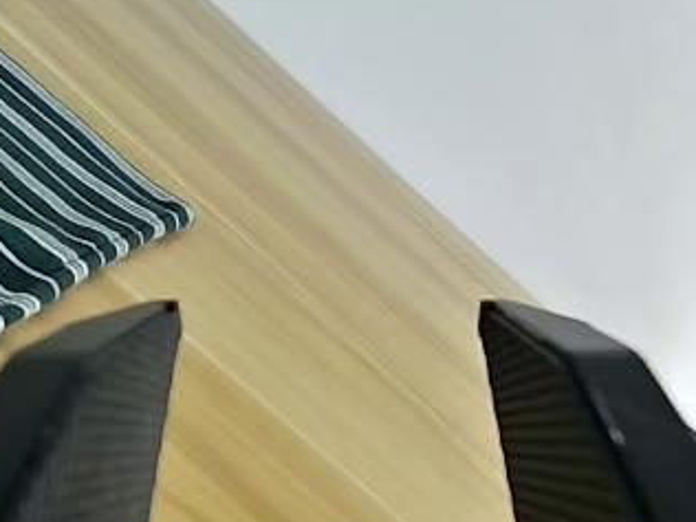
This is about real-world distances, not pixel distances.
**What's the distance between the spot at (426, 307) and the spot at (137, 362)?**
45.9 centimeters

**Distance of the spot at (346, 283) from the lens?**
I'd say 45.4 centimeters.

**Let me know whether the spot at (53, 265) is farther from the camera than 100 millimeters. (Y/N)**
Y

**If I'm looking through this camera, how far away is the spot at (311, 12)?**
Depth: 61.9 centimeters.

